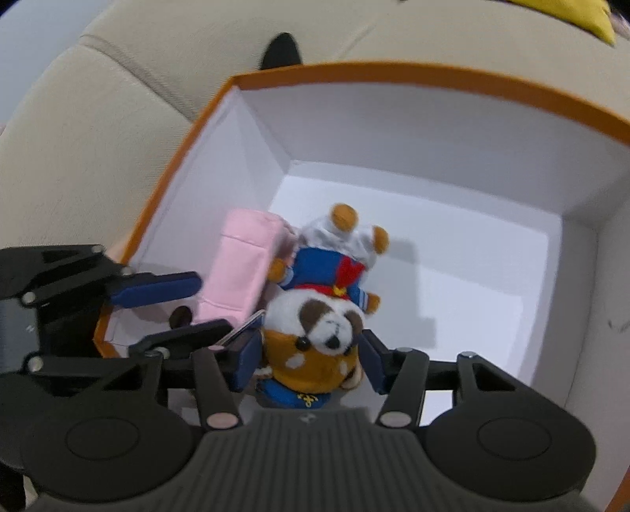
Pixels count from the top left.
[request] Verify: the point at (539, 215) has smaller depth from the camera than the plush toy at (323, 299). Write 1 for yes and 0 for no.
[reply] 0
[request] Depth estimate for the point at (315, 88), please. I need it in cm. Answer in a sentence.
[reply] Along the camera's viewing axis, the point at (315, 88) is 15.4 centimeters out.
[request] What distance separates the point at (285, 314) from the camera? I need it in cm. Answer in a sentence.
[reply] Looking through the camera, the point at (285, 314) is about 13.0 centimeters away.
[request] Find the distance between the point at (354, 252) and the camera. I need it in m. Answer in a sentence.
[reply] Looking through the camera, the point at (354, 252) is about 0.160 meters away.
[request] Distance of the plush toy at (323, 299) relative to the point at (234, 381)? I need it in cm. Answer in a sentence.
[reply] The plush toy at (323, 299) lies at a distance from the point at (234, 381) of about 5.7 centimeters.
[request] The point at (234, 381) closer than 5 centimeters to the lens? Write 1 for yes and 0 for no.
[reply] 0
